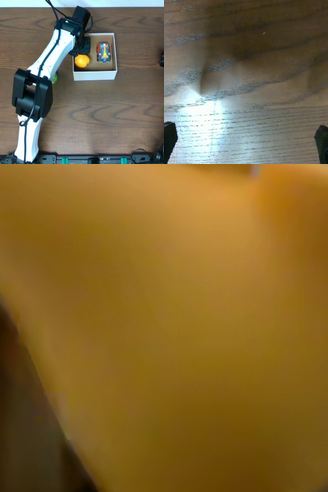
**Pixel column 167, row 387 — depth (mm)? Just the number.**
71

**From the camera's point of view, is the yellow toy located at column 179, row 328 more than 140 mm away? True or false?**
false

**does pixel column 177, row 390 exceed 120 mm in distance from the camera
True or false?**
false

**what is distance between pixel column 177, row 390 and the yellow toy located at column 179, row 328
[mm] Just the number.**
9

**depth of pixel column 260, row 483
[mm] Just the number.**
73

